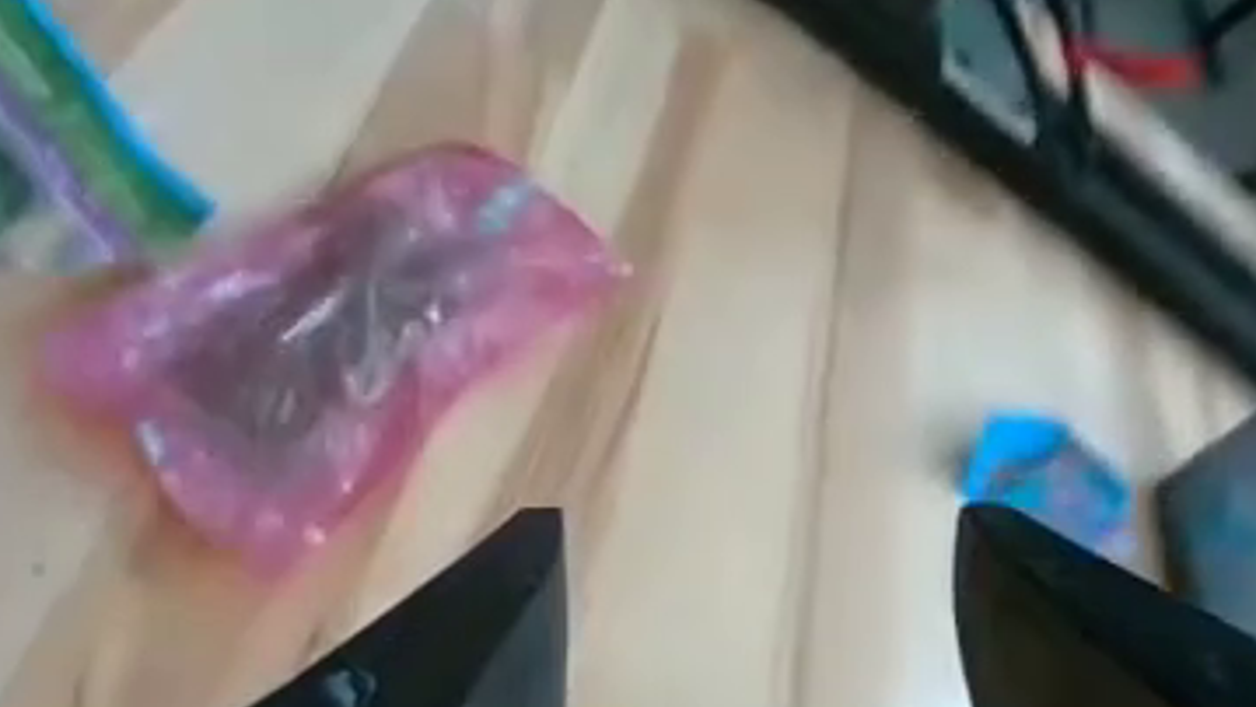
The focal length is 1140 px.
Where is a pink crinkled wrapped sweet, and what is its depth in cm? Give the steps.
Pixel: (323, 334)
Endpoints: (253, 226), (430, 429)
Span in the image = sqrt((430 - 253)^2 + (429 - 226)^2) = 269 px
Real span ≈ 5.4 cm
Depth = focal length * real span / span in the image = 1140 * 5.4 / 269 = 22.9 cm
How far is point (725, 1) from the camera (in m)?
0.402
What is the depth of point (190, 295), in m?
0.212
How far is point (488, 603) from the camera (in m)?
0.081
